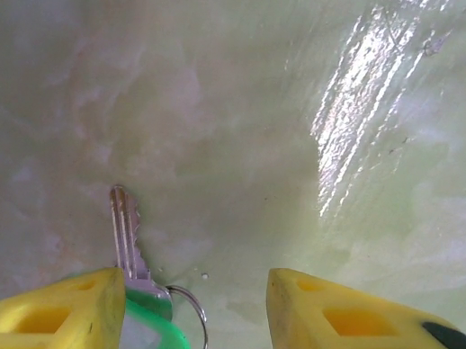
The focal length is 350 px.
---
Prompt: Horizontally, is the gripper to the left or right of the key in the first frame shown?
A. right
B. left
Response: A.

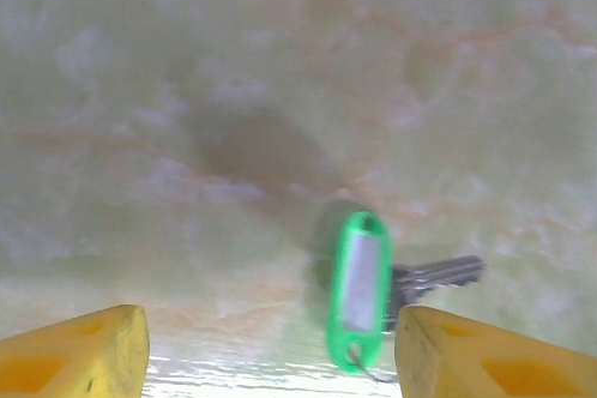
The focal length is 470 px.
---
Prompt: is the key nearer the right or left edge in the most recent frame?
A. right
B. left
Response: A.

